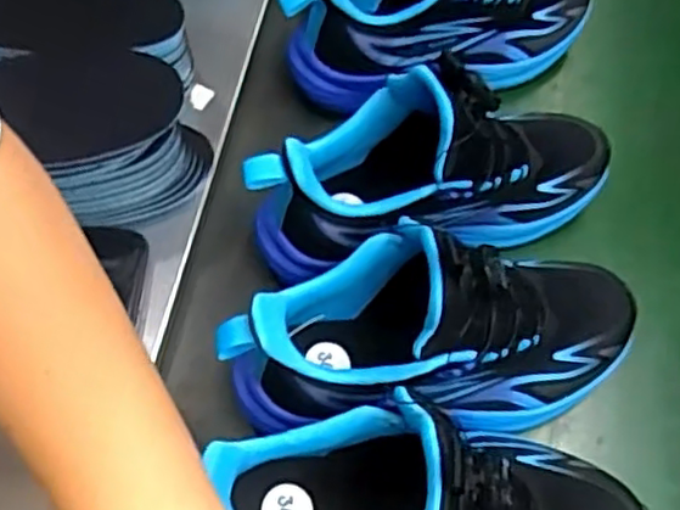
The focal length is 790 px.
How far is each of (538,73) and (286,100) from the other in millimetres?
194

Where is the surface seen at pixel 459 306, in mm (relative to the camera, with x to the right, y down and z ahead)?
(55, 24, 377)

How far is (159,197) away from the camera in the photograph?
0.489m

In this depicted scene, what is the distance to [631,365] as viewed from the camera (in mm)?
515

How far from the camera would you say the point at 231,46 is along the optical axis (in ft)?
2.253

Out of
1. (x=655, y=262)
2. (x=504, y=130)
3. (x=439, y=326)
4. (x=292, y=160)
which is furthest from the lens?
(x=655, y=262)

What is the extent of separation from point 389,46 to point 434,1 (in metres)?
0.043

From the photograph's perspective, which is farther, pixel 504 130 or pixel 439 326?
pixel 504 130

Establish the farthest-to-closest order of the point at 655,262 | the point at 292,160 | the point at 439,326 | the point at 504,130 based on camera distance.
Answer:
the point at 655,262 → the point at 504,130 → the point at 292,160 → the point at 439,326

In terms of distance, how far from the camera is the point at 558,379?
0.465 m

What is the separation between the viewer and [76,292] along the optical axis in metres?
0.257

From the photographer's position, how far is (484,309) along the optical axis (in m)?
0.392

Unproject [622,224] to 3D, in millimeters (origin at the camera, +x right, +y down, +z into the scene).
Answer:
(197, -22, 572)

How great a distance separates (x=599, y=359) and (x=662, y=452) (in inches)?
2.94

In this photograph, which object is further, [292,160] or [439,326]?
[292,160]

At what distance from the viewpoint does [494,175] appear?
1.555 ft

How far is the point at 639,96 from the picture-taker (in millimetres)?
622

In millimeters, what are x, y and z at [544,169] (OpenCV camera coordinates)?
(129, -55, 511)

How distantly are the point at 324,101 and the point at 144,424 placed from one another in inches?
14.14

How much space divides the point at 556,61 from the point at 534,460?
32.0cm

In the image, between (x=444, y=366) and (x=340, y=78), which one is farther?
(x=340, y=78)

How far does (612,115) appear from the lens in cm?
61.7

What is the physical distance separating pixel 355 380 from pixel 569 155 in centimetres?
23.0
